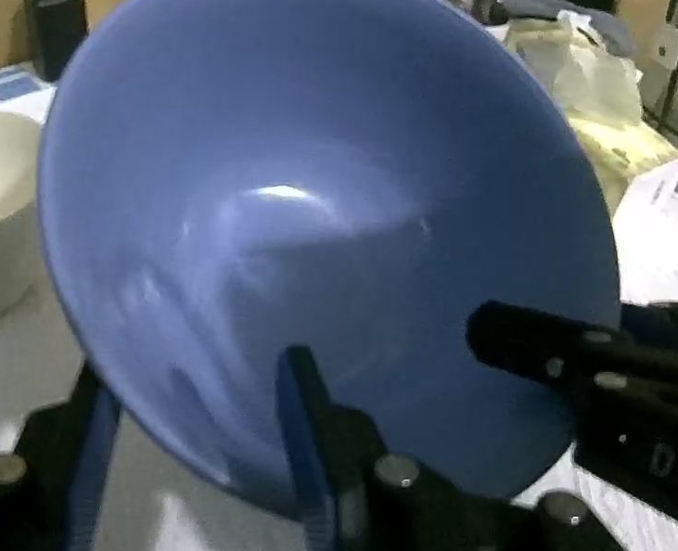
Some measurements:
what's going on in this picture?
black gripper fingers are around a tilted blue bowl, with a cluttered surface and some plastic-looking packaging behind it.
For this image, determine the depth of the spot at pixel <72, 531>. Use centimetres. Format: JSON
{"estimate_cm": 7.1}
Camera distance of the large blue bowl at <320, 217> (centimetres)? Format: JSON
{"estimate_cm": 20.8}
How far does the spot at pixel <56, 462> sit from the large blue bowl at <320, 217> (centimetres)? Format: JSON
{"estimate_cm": 14.4}
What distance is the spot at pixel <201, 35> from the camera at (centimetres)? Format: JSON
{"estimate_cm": 15.5}
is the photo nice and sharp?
no, it's a bit soft and grainy.
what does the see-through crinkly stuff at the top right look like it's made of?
it looks like thin plastic.
